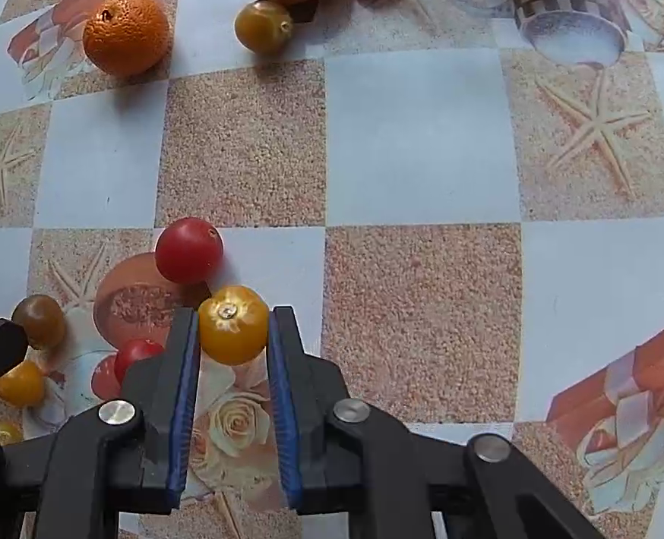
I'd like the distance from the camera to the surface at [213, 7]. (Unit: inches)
6.8in
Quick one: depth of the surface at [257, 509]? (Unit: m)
0.151m
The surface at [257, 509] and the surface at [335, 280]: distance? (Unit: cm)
8.7cm
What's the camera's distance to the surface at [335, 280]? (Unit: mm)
155mm
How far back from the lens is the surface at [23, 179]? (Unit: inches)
7.2in
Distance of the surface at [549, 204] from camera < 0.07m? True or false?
false
